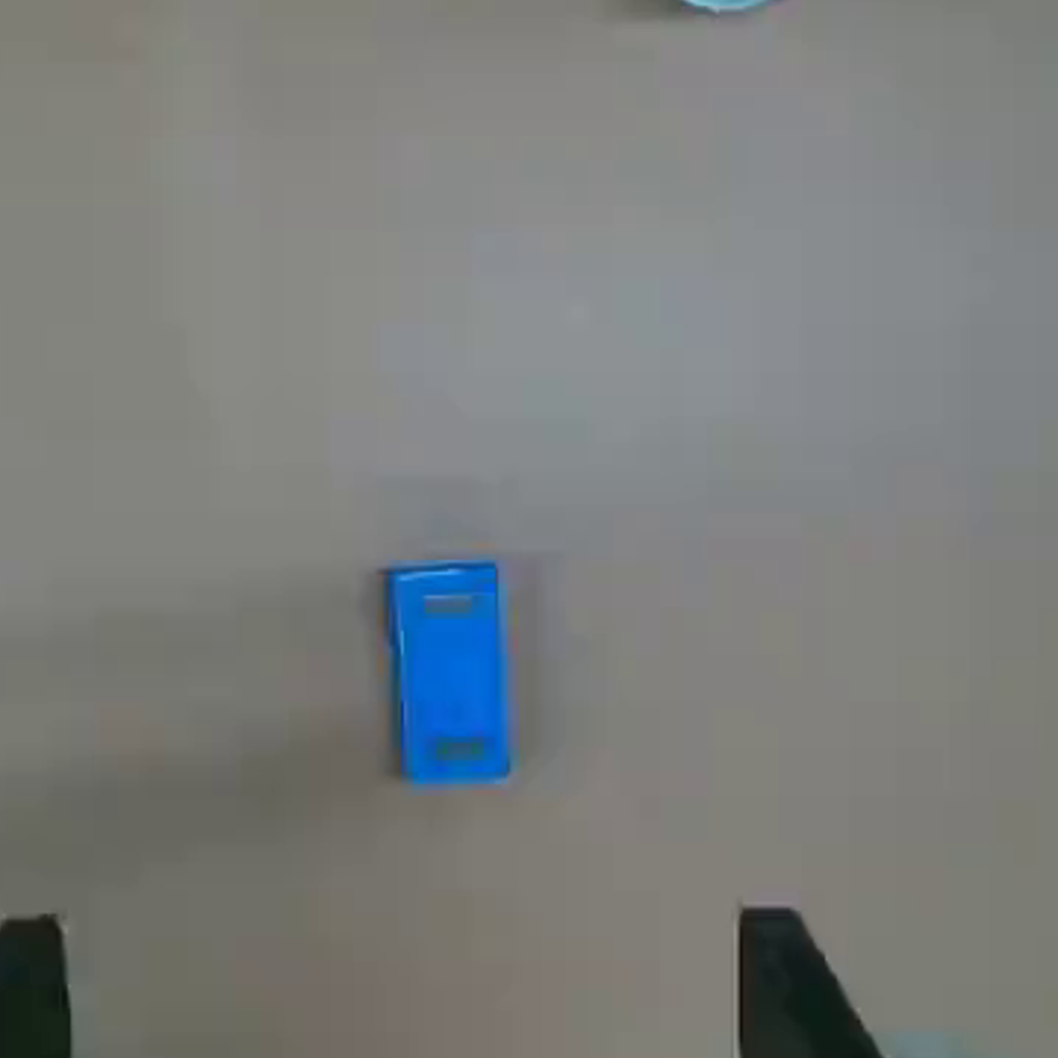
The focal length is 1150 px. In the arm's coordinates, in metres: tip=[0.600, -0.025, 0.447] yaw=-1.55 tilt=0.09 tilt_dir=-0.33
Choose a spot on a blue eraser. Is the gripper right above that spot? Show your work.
Blue eraser: pixel (443, 602)
Spot straight below the gripper: (437, 601)
Error right in the image ≈ 0.003 m
Error up in the image ≈ -0.001 m
Image right, in the arm's axes = (cos(yaw), sin(yaw)) = (cos(-1.55), sin(-1.55)) = (0.021, -1.000)
Image up, in the arm's axes = (-sin(yaw), cos(yaw)) = (1.000, 0.021)
Move = error right · image right + error up · image up = 0.003 · (0.021, -1.000) + (-0.001) · (1.000, 0.021) = (-0.001, -0.003) m
Target = tip + move = (0.600, -0.025) + (-0.001, -0.003) = (0.599, -0.028) m
Distance to move = √((-0.001)² + (-0.003)²) = 0.003 m
Lined up (within 0.02 m)? 0.003 < 0.02, so yes
